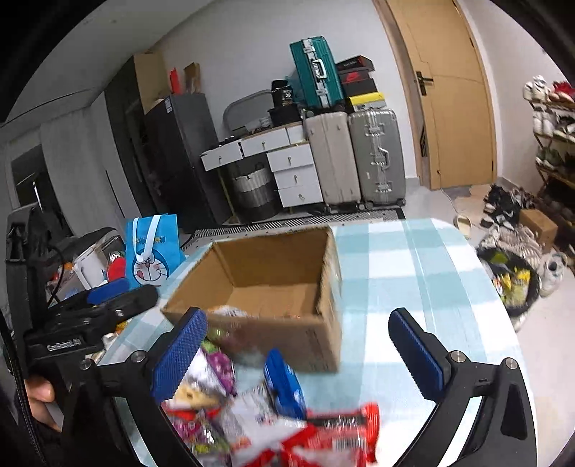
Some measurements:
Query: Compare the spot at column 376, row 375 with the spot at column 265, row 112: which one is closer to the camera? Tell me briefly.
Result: I'd say the spot at column 376, row 375.
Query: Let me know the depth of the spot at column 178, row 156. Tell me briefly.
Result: It's roughly 6.3 ft from the lens.
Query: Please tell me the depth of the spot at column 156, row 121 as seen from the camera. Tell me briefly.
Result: The depth is 5.7 ft.
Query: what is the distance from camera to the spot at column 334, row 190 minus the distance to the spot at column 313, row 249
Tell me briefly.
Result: The gap is 4.9 ft.
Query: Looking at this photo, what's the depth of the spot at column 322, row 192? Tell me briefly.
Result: Roughly 6.1 ft.
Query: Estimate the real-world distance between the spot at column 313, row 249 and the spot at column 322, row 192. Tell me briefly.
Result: Somewhere around 5.3 ft.
